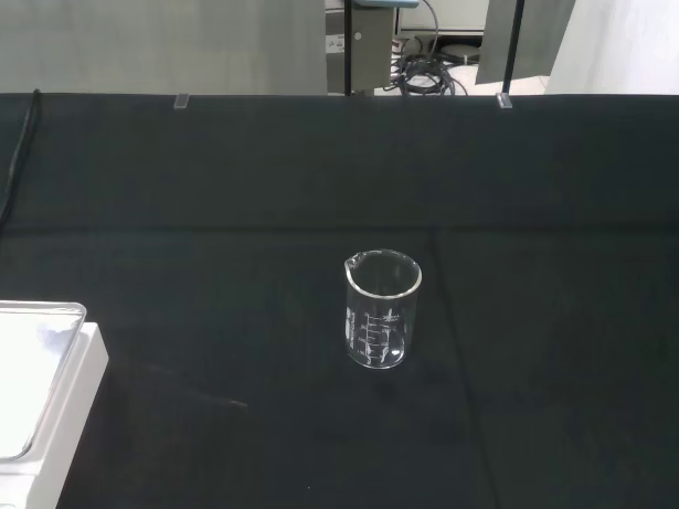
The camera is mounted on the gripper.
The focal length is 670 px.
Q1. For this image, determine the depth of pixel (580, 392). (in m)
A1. 0.63 m

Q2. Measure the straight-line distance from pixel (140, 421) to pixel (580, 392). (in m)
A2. 0.40 m

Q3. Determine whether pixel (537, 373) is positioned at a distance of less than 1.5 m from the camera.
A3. yep

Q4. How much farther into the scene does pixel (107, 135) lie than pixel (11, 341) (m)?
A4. 0.39 m

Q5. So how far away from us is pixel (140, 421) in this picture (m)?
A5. 0.60 m

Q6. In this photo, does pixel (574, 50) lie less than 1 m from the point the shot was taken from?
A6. nope

